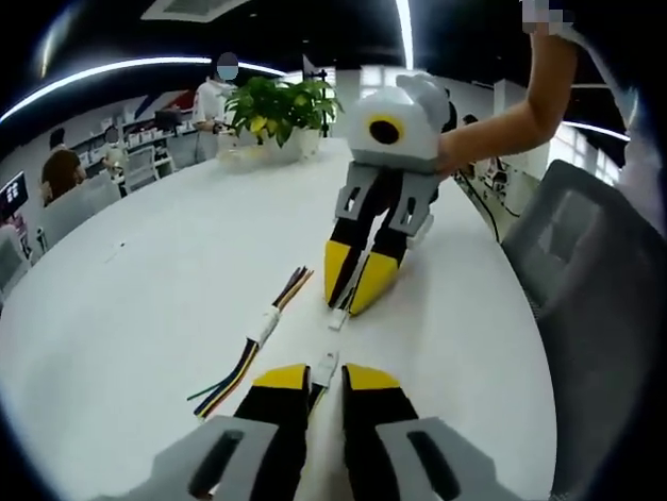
depth of the spot at pixel (249, 152): 0.629 metres
less depth (the spot at pixel (433, 393) vs the spot at pixel (385, 364)): The spot at pixel (433, 393)
sensor-to-spot at pixel (494, 283) distance: 0.201 metres
the spot at pixel (340, 381) observed depth: 0.123 metres
camera range to the spot at pixel (340, 330): 0.159 metres
depth of the spot at pixel (319, 403): 0.109 metres
